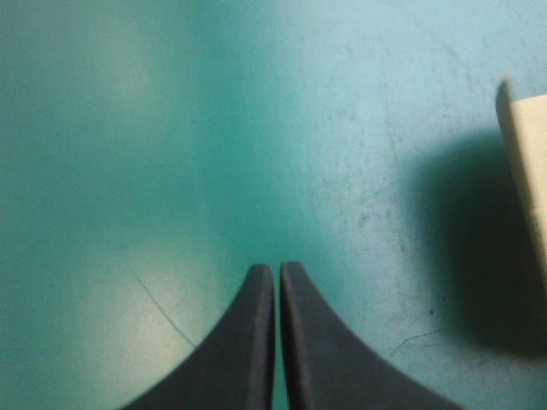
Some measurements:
Comparing the surface at (339,376) and the surface at (508,51), the more distant object is the surface at (508,51).
From the viewpoint of this photo, the surface at (255,184) is 32.3 cm away.
Seen from the camera, the surface at (149,279) lies at a depth of 32.0 cm.
The surface at (82,345) lies at roughly 31.8 cm from the camera.
The surface at (282,194) lies at roughly 32.1 cm from the camera.
The z-distance from the camera to the surface at (75,202) is 33.3 cm.
